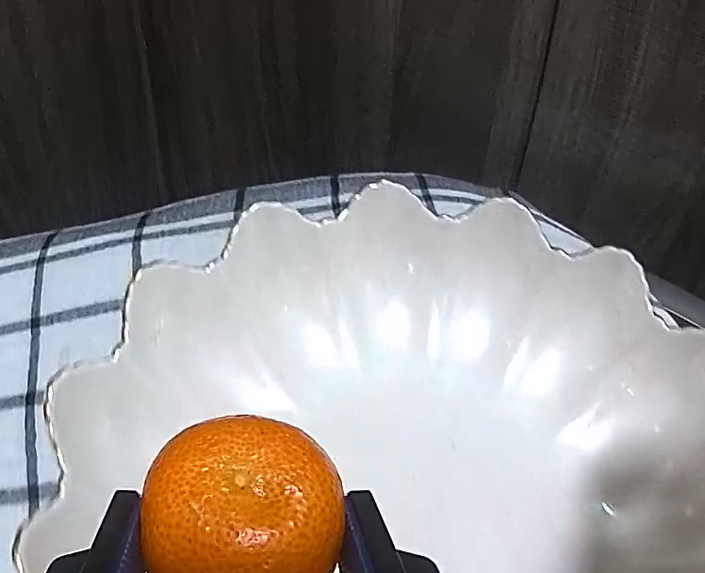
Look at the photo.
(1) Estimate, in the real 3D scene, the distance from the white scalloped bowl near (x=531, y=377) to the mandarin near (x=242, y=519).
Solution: About 210 millimeters
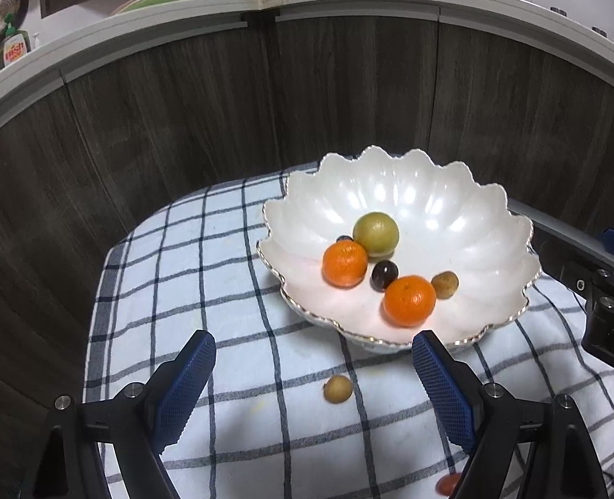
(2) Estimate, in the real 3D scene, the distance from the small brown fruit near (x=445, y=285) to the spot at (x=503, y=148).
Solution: About 357 millimeters
